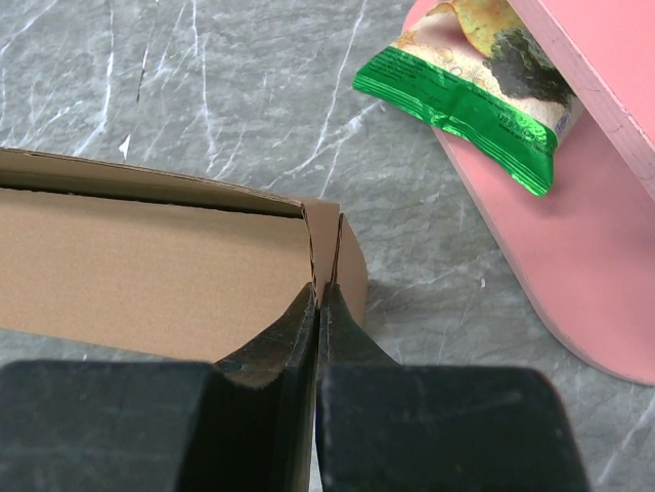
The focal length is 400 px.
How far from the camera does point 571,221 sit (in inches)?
11.95

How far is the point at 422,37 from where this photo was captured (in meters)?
0.301

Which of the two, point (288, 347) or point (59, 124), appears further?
point (59, 124)

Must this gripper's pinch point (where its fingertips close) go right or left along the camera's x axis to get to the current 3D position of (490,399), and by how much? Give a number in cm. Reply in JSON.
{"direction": "right", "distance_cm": 1.8}

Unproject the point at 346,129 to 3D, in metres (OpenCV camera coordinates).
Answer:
(0.011, -0.108, 0.382)

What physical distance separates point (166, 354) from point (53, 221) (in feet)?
0.251

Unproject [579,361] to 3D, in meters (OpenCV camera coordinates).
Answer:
(0.185, 0.088, 0.301)

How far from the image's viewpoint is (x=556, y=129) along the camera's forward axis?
0.852 feet

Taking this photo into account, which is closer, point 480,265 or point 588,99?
point 588,99

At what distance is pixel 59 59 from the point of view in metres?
0.451

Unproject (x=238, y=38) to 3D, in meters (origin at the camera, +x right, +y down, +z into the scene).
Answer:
(-0.103, -0.220, 0.429)

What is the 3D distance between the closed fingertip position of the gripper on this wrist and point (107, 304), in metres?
0.085

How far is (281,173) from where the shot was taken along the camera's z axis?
1.234 ft

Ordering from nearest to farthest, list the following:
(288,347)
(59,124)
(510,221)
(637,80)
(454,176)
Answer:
(288,347) < (637,80) < (510,221) < (454,176) < (59,124)

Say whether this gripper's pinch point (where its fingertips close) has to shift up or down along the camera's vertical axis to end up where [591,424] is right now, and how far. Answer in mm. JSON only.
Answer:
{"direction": "down", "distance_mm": 112}

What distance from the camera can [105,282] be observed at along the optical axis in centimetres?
16.0

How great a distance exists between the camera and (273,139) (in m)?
0.388

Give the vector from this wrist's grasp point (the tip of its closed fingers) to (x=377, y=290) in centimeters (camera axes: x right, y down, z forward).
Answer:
(4.0, 2.0, 18.5)

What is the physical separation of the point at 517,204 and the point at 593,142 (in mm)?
81

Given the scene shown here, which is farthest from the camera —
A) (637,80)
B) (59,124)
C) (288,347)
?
(59,124)

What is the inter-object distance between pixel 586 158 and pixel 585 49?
186mm

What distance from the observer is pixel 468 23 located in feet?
0.921

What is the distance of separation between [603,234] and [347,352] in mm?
293

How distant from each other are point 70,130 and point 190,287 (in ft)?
1.216

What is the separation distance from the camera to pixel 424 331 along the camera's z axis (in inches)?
12.63

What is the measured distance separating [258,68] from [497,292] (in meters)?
0.318

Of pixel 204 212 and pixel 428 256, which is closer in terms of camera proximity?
pixel 204 212
